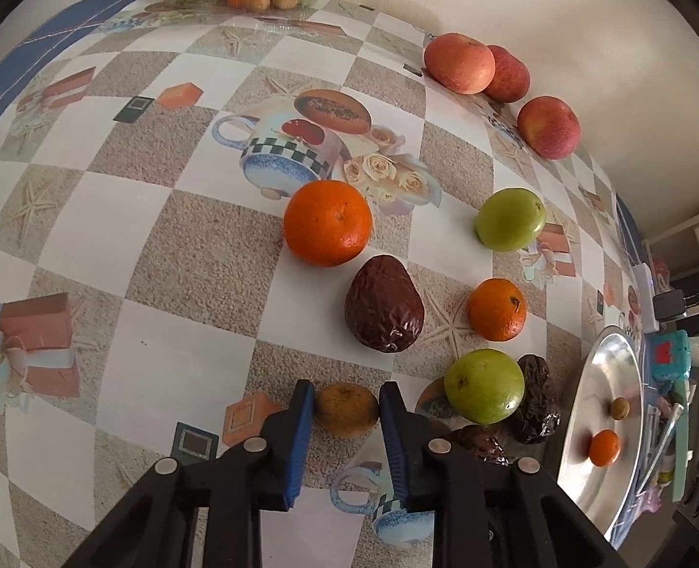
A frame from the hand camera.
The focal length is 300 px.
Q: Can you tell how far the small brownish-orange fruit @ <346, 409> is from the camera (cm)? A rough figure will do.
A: 11 centimeters
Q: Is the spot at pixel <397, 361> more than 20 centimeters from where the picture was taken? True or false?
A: false
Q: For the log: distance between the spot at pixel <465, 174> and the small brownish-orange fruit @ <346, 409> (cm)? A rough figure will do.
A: 18 centimeters
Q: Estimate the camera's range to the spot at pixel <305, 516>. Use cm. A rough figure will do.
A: 10 centimeters
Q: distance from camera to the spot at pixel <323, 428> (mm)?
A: 115 millimeters
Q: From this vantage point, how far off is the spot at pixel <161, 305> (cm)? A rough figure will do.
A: 11 centimeters
